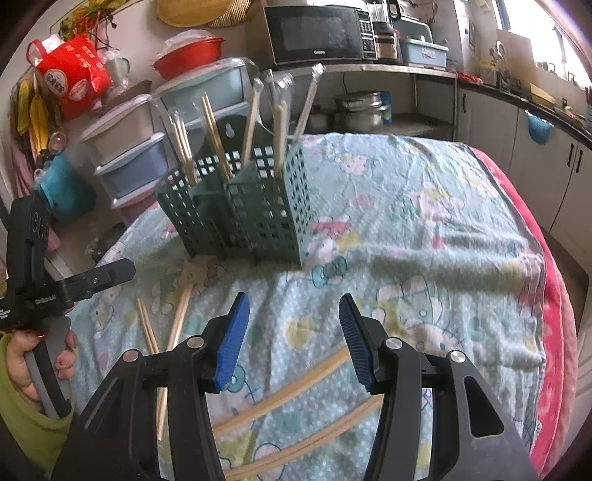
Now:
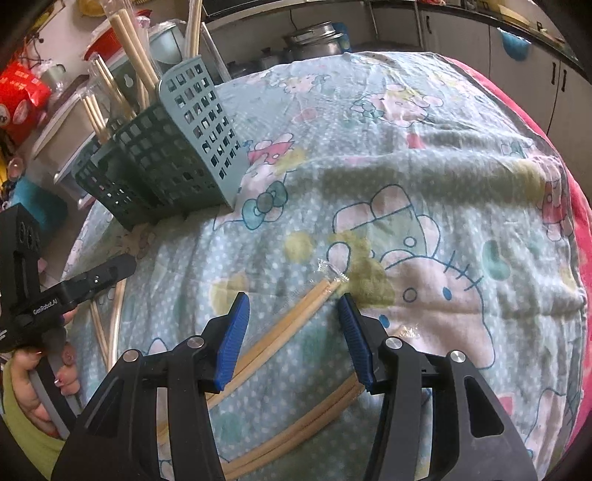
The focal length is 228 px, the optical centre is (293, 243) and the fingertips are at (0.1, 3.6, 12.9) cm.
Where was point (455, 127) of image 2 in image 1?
[468, 230]
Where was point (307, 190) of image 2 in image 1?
[361, 268]
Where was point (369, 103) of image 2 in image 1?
[408, 199]
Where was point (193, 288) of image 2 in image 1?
[271, 322]
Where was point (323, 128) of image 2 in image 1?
[373, 217]
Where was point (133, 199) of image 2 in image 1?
[213, 235]
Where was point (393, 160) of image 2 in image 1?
[422, 257]
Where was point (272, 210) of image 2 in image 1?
[334, 277]
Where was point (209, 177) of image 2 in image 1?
[294, 242]
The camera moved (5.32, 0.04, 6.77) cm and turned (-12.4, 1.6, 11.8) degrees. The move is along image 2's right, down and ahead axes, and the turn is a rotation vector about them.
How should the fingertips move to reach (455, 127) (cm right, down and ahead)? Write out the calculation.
In image 1: (468, 230)
Lens distortion: too large to triangulate
Depth ≈ 16.0 cm
Right of the camera ≈ 15.9 cm
Down from the camera ≈ -11.4 cm
From the fingertips = (right, down, depth) - fingertips = (15.9, -11.4, 16.0) - (0.1, 3.6, 12.9) = (15.8, -15.0, 3.1) cm
If I closed now, would that point be between the fingertips? no
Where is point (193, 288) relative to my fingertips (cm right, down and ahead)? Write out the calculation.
In image 1: (271, 322)
Lens distortion: too large to triangulate
Depth ≈ 14.9 cm
Right of the camera ≈ -7.2 cm
Down from the camera ≈ 3.2 cm
From the fingertips = (right, down, depth) - fingertips = (-7.2, 3.2, 14.9) - (0.1, 3.6, 12.9) = (-7.3, -0.4, 2.0) cm
If I closed now, would that point be between the fingertips? no
